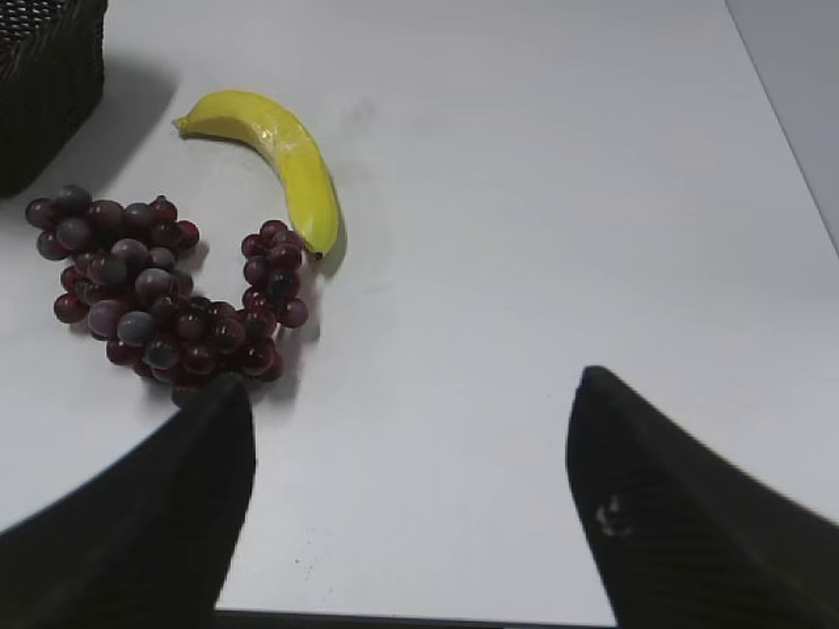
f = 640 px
1. For alignment with the basket at [50, 38], is a left correction of the hand required?
(A) Yes
(B) No
(A)
2. Q: Based on the wrist camera image, which vertical direction must the end effector shift to point directly at the basket at [50, 38]?
(A) down
(B) up
(B)
3. I need the approach-axis distance from the fingertips to the basket at [50, 38].
(A) 9.0 cm
(B) 14.0 cm
(C) 21.8 cm
(D) 33.9 cm
(D)
